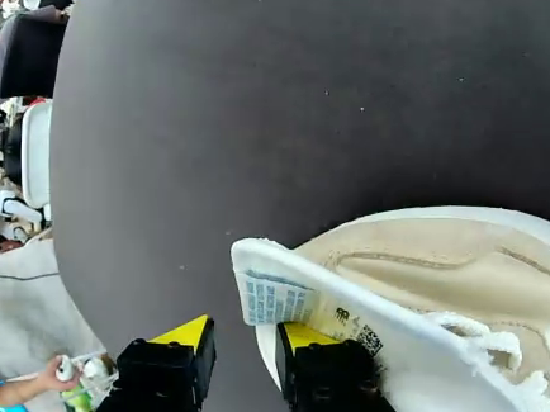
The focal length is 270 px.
Pixel <432, 110> vs pixel <48, 274>, which is nearer the lens? Return JSON. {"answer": "pixel <432, 110>"}
Pixel <57, 137> vs the tongue at <350, 330>, which is nearer the lens? Return JSON. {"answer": "tongue at <350, 330>"}
Pixel <134, 15> vs pixel <67, 304>, which is nearer the lens? Return JSON. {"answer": "pixel <134, 15>"}
Pixel <218, 105> vs pixel <189, 193>, which is nearer the lens? Return JSON. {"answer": "pixel <218, 105>"}
Give me the direct distance from pixel <67, 304> to pixel <57, 137>. Report lengths in millimetres. Return JSON. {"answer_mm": 447}
What's the straight distance from the tongue at <350, 330> over to pixel <189, 193>, in millimetres? Return JSON. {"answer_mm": 144}
How far is pixel <218, 105> away from pixel <432, 110>, in millimetres? Return JSON. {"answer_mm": 125}
